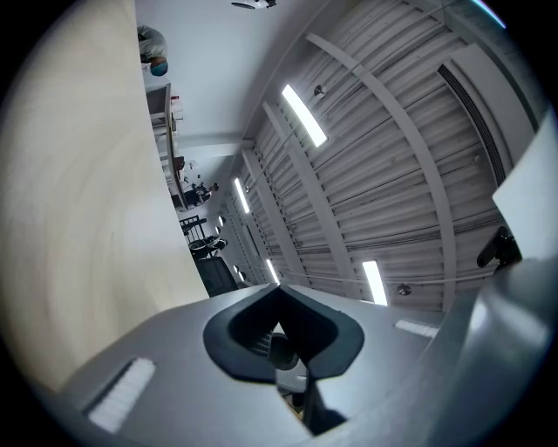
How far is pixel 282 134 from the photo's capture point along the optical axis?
2455 millimetres

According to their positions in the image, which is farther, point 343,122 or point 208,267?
point 343,122

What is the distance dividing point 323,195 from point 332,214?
1.390 ft

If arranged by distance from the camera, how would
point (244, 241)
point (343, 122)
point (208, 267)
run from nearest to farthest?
point (208, 267), point (343, 122), point (244, 241)

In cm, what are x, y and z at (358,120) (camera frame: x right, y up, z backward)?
(124.6, 154.2, -150.4)

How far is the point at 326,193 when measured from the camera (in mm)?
2446

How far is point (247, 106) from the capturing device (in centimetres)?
253.9

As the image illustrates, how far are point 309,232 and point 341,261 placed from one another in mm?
1071

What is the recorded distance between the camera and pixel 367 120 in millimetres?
1412

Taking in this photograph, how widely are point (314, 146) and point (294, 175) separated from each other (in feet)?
2.787

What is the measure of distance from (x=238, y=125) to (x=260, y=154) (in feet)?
3.583

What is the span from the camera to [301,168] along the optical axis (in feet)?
7.972

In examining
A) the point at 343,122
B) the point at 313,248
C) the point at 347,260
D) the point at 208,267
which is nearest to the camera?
the point at 208,267

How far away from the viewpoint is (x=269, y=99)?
249.7 centimetres

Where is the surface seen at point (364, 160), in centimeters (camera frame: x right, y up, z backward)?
(134.8, 93.5, -168.0)

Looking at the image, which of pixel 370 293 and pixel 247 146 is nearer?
pixel 370 293

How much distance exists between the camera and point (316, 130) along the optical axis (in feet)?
4.979

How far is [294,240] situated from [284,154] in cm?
235.3

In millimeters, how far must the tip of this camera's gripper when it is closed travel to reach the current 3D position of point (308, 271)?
3915

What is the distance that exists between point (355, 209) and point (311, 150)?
4.621ft

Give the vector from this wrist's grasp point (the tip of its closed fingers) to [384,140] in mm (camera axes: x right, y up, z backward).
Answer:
(1497, 1172, -1234)

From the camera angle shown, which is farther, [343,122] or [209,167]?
[209,167]

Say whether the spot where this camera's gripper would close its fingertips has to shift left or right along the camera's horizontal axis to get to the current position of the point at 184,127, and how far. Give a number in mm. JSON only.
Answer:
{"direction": "left", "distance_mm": 2189}

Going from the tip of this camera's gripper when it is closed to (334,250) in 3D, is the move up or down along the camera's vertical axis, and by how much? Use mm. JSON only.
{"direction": "down", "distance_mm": 507}

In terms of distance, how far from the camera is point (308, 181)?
7.878ft

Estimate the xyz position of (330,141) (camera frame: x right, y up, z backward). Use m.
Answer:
(0.940, 1.406, -2.020)

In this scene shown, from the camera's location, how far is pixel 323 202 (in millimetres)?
2439
